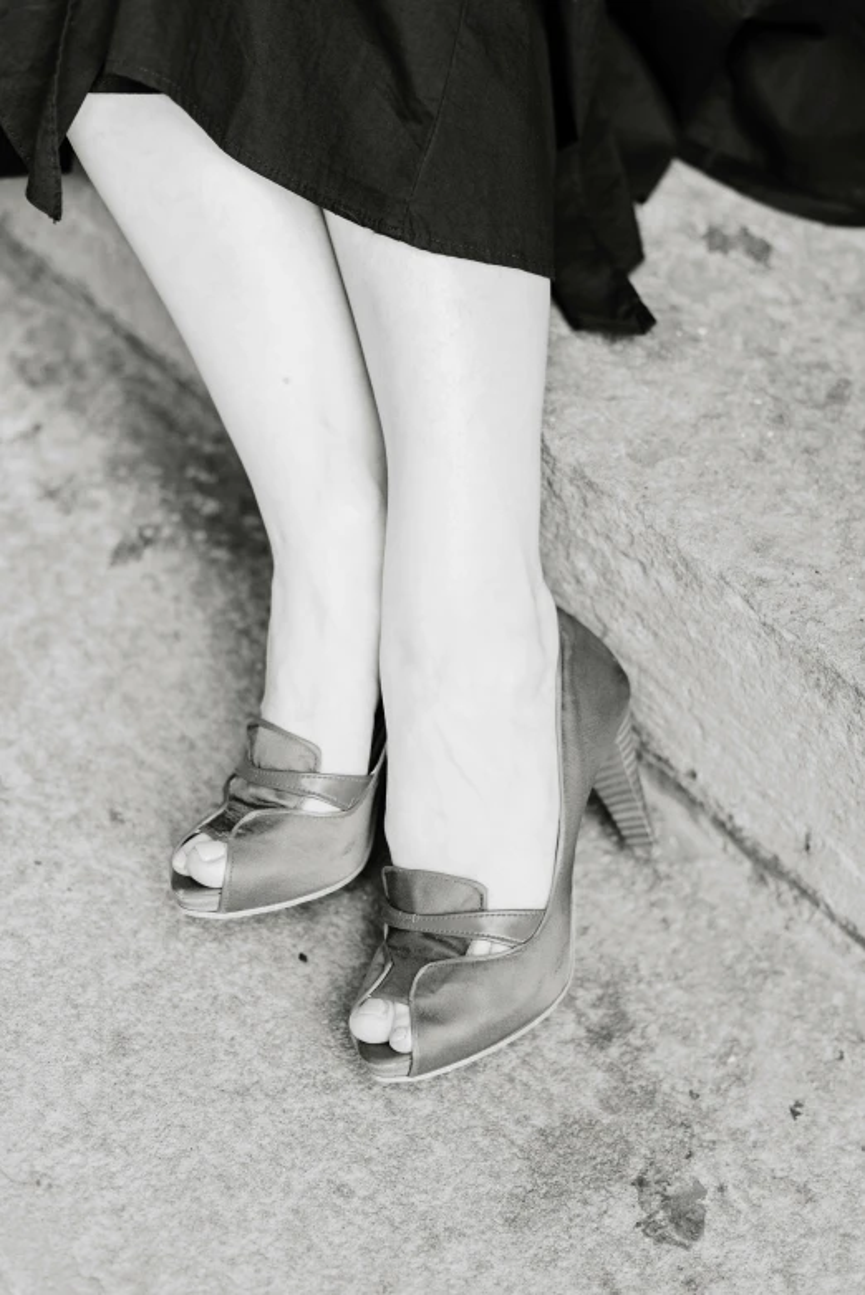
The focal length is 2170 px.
Before the grasp: does the silver high heel shoe at (527, 938) fit within a 0.07 m grip aperture? Answer in JSON. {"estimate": false}
What's the minimum gripper opening that fits around the shoe strap at (469, 923) in meters? Answer in JSON. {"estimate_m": 0.012}
